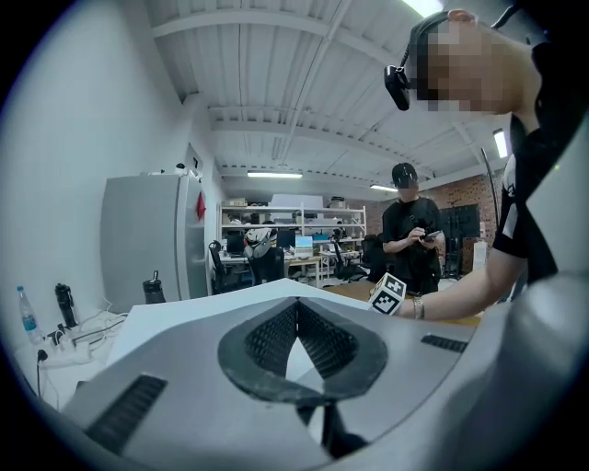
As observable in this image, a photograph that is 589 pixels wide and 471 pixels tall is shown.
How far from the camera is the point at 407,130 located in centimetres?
168.1

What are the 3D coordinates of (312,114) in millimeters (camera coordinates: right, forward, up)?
(250, 1689, 1715)

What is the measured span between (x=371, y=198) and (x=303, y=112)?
148.06 inches

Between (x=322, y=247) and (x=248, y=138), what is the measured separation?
9.849ft

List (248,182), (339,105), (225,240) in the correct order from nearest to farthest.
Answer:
(339,105) < (225,240) < (248,182)

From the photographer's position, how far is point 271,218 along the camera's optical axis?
3786 millimetres

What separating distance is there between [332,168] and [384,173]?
156.5 cm

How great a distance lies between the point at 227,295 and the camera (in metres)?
0.326

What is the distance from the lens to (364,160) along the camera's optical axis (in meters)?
2.886

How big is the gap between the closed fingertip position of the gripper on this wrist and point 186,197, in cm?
75.4

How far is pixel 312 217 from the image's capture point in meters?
3.894

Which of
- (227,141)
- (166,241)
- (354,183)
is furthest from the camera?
(354,183)

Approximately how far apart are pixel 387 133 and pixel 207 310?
10.163 feet

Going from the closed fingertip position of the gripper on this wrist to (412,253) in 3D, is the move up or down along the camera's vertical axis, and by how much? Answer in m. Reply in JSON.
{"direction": "down", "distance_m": 0.108}

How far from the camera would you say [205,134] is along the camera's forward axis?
1462 millimetres

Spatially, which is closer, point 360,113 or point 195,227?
point 195,227

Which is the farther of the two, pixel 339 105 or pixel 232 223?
pixel 232 223

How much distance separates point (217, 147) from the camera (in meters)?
2.300

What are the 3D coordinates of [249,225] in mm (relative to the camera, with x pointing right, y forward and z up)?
(-1056, 3132, 116)

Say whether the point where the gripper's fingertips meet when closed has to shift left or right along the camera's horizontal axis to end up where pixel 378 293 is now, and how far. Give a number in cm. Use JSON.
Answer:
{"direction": "right", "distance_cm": 19.0}

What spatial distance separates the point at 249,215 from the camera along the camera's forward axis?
3.751 meters

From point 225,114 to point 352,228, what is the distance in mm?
4097

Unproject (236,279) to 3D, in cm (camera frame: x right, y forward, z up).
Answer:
(-91.9, 199.4, -75.1)

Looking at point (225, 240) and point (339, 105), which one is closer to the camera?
point (339, 105)

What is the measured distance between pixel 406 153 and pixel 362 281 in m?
3.098

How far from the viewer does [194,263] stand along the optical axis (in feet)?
2.328

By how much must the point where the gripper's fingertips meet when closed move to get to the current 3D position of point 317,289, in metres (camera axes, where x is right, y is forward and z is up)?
(0.053, 0.264, -0.113)
